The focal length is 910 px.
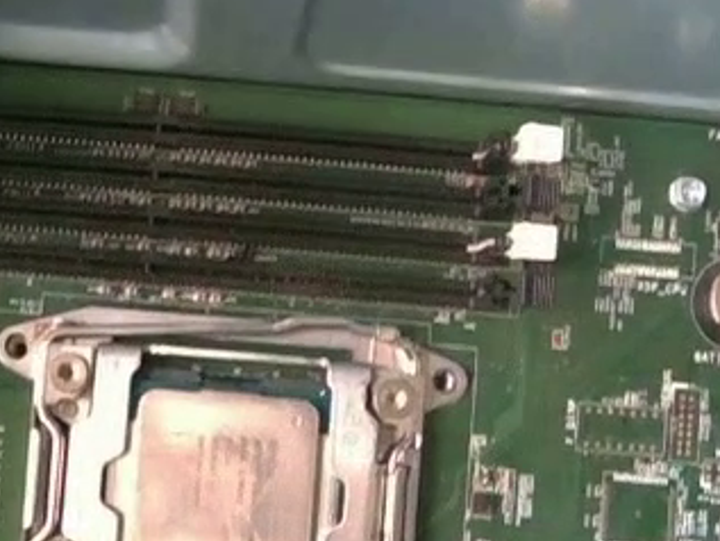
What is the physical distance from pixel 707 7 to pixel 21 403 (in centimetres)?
15.2

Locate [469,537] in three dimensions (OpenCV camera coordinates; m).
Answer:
(0.024, 0.059, 0.199)

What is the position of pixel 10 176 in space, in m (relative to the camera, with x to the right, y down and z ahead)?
(-0.076, -0.021, 0.191)

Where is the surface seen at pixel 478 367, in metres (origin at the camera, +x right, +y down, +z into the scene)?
(0.026, 0.022, 0.204)

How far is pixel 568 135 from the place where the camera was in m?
0.216

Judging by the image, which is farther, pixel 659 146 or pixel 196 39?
pixel 659 146

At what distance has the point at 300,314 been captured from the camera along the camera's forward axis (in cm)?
19.9

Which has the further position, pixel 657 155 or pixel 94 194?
pixel 657 155

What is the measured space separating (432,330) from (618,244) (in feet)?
0.153

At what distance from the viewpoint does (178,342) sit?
0.192m

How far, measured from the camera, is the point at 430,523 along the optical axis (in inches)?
7.78

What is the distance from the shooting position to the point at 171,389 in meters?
0.185

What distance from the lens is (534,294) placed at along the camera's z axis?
19.1cm

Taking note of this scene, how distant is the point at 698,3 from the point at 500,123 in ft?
0.167

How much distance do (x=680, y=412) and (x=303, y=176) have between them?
9.9 cm

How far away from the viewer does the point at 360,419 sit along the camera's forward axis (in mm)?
191

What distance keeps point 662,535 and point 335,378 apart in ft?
0.269

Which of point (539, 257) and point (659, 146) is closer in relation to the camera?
point (539, 257)

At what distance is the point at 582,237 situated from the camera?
0.213 meters

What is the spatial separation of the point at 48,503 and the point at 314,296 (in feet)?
0.238

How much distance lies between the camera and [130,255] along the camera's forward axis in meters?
0.192
